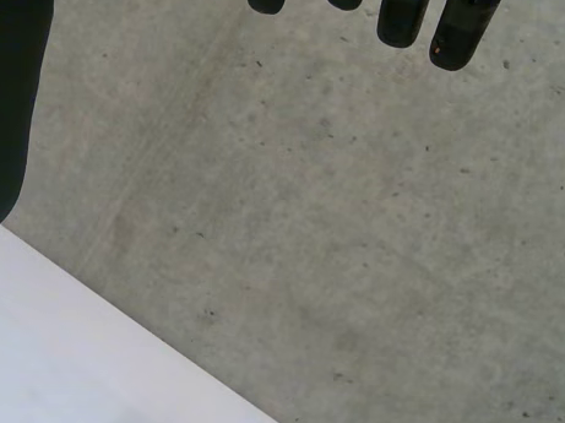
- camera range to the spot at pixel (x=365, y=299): 69.8 centimetres
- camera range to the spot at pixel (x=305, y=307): 70.7 centimetres
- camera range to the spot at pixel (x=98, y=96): 71.1 centimetres
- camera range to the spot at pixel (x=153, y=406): 57.5 centimetres
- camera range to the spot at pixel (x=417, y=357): 69.7 centimetres
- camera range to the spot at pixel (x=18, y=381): 48.1 centimetres
